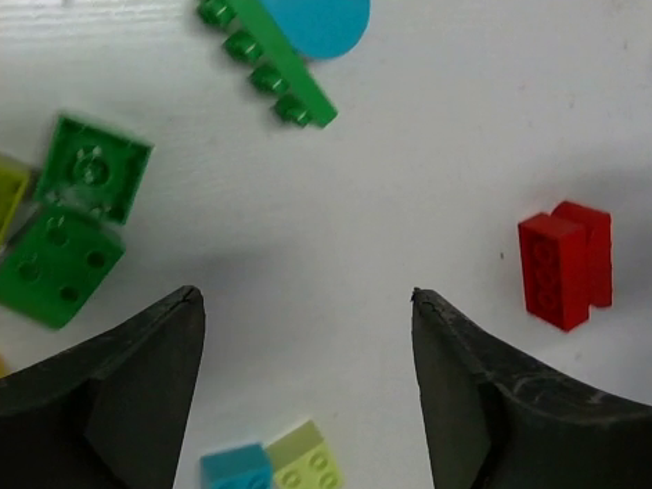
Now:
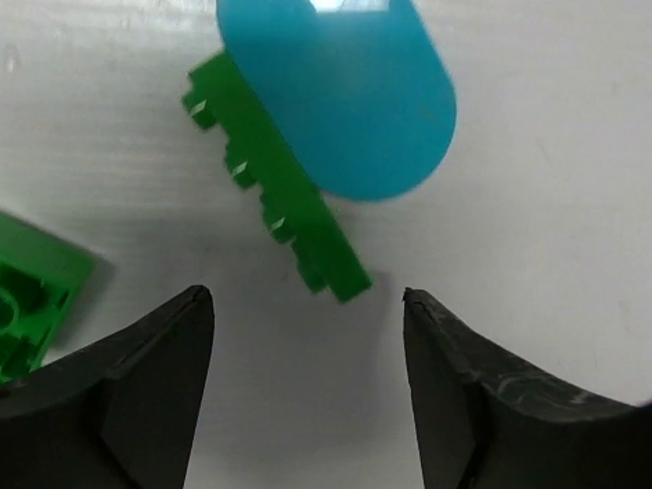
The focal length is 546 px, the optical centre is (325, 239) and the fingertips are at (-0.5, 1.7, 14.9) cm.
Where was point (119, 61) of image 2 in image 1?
out of view
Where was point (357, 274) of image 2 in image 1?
[329, 108]
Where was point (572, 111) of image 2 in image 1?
out of view
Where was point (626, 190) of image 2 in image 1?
[469, 49]
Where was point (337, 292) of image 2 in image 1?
[319, 121]
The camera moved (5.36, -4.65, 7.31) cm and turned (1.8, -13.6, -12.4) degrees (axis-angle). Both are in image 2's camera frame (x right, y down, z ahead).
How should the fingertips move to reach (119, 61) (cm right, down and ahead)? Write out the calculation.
Match in image 1: out of view, so can't triangulate
Depth ≈ 13.7 cm
Right of the camera = (x − centre x) × depth ÷ focal length = (119 − 325) × 13.7 ÷ 546 = -5.2 cm
Down from the camera = (y − centre y) × depth ÷ focal length = (61 − 239) × 13.7 ÷ 546 = -4.5 cm
Offset = (right, down, depth) − fingertips = (-5.2, -4.5, 13.7) − (-0.5, 1.7, 14.9) = (-4.7, -6.2, -1.2) cm
Would the fingertips close on that exact spot? no
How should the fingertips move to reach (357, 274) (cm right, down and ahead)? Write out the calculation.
Match in image 1: (329, 108)
Lens distortion: small
Without the rotation = (329, 108) rotated by (-1.8, 13.6, 12.4) degrees = (487, 140)
Disparity in y = 140 − 274 = -134 px
Pixels from centre = 140 − 239 = -99 px
Depth = (focal length × move down − pixels from centre × move ahead) ÷ disparity = (546 × (-4.65) − (-99) × 7.31) ÷ (-134) = (-2538.9 − (-723.69)) ÷ (-134) = -1815.21 ÷ (-134) = 13.5 cm
Right of the camera = (x − centre x) × depth ÷ focal length = (357 − 325) × 13.5 ÷ 546 = 0.8 cm
Down from the camera = (y − centre y) × depth ÷ focal length = (274 − 239) × 13.5 ÷ 546 = 0.9 cm
Offset = (right, down, depth) − fingertips = (0.8, 0.9, 13.5) − (-0.5, 1.7, 14.9) = (1.3, -0.8, -1.4) cm
Would the fingertips close on that exact spot? maybe
